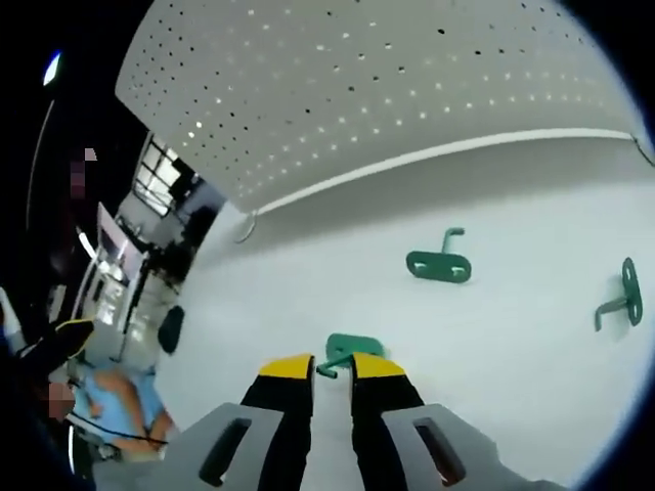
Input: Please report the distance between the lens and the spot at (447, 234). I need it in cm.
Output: 14.4cm
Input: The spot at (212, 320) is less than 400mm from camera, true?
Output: yep
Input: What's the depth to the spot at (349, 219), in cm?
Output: 21.8cm
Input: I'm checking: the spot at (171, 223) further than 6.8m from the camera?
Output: nope
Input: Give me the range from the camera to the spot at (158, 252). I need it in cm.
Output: 60.4cm
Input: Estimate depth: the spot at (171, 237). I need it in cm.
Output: 403.8cm
